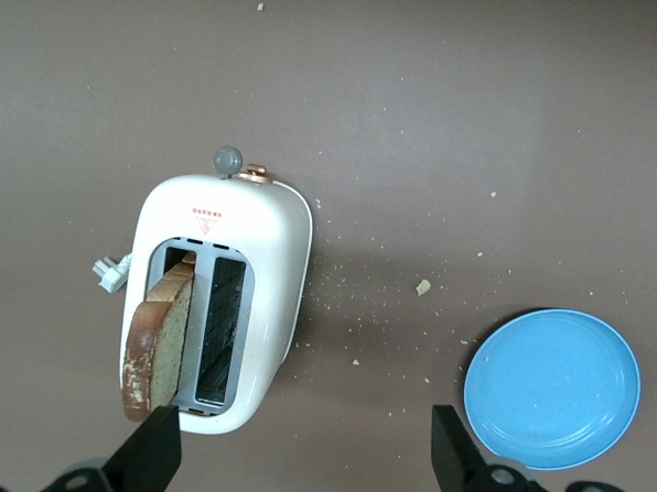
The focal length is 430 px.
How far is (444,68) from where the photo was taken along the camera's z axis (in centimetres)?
46.4

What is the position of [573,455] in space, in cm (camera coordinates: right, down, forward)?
(29.3, 25.1, 49.8)

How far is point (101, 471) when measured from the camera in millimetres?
111

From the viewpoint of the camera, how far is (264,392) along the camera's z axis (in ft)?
1.25

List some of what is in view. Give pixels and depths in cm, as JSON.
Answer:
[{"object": "slice", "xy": [160, 337], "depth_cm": 29.3}]

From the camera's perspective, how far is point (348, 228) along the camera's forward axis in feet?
1.62

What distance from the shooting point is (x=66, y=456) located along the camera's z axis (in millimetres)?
562

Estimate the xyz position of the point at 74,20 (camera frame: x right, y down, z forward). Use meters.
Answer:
(-0.286, -0.255, 0.486)

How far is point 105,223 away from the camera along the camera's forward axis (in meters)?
0.52

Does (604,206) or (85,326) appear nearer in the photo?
(604,206)

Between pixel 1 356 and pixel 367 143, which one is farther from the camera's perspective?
pixel 1 356

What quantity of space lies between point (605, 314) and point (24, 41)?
2.423ft

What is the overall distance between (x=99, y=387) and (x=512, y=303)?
1.717 ft

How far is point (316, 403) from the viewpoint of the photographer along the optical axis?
527mm

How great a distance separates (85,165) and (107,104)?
0.08 m

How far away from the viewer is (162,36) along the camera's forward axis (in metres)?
0.48

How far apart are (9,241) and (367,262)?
0.44 m

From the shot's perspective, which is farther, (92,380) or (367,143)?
(92,380)
